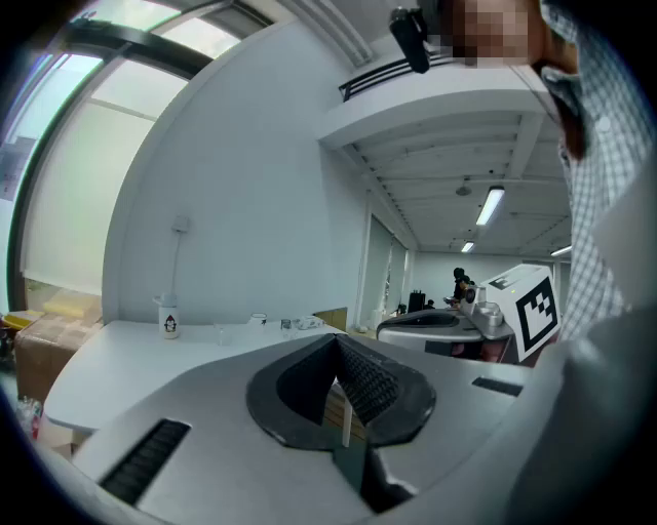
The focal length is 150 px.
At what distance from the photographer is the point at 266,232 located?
102.2 cm

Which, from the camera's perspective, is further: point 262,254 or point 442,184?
point 442,184

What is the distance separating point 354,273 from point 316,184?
117.9 cm

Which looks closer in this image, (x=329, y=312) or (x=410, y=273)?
(x=329, y=312)

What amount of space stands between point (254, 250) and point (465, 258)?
5.638 m

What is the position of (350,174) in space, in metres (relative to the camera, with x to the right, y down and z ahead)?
(0.257, -1.108, 1.831)

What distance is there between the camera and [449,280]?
13.939 ft

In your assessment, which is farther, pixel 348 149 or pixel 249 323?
pixel 348 149

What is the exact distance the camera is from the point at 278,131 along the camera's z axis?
99.2cm

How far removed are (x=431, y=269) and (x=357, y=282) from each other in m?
3.963

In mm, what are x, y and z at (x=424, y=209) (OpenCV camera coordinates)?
(1928, -1052, 2811)

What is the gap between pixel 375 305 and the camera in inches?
122.04

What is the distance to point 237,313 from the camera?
86.9cm

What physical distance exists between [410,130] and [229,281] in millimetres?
2141

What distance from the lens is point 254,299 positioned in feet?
3.147

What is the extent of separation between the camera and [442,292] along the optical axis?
171.23 inches

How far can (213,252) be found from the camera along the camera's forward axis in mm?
759

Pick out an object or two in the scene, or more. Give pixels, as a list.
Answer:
- penguin cup (169, 320)
- clear glass (221, 334)
